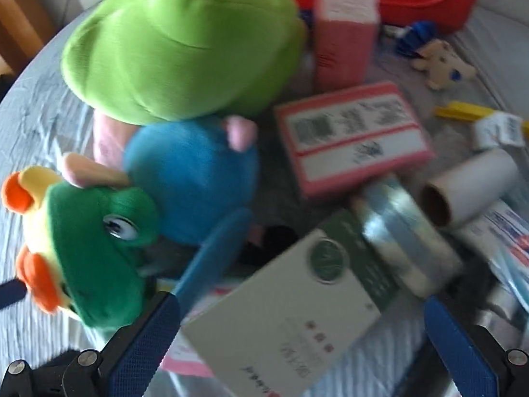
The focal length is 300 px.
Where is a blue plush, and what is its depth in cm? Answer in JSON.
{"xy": [192, 178], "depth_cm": 17.8}
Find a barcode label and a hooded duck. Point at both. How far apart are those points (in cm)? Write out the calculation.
Barcode label: pixel (314, 128), depth ≈ 22.4 cm
Hooded duck: pixel (82, 255), depth ≈ 14.4 cm
Difference across the image ≈ 17.0 cm
Depth difference = 22.4 - 14.4 = 8.0 cm
Distance = √(difference across the image² + depth difference²) = √(17.0² + 8.0²) = 18.8 cm
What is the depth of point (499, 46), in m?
0.344
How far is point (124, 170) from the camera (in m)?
0.181
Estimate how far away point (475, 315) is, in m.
0.195
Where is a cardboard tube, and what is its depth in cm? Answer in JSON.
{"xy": [466, 186], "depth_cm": 22.2}
